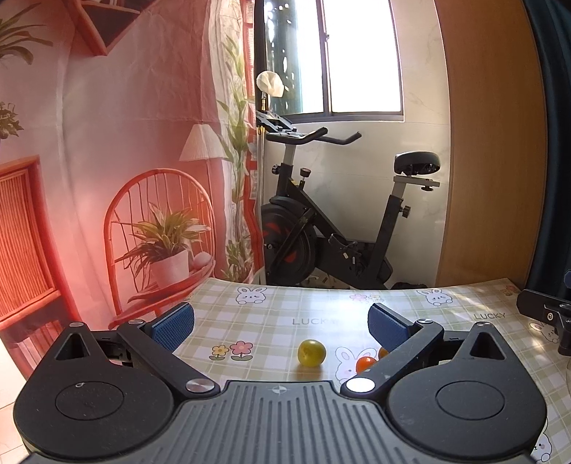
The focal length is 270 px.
**Question:** Can you tell me whether the exercise bike @ 322,228 or the spot @ 271,315 is closer to the camera?
**Answer:** spot @ 271,315

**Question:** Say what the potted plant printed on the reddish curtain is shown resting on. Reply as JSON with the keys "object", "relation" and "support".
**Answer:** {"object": "potted plant", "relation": "on", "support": "chair"}

**Question:** Given 200 cm, is point 346,268 nearer the camera than that?
**Answer:** yes

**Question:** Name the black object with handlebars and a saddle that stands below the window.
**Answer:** It is an exercise bike.

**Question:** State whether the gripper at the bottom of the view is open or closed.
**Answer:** The gripper is open.

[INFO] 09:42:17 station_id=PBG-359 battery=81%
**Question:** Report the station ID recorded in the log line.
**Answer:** The station ID is PBG-359.

**Question:** What's the range from the camera to the yellow-green fruit @ 312,353 (centimeters)? Roughly is fine.
**Answer:** 39

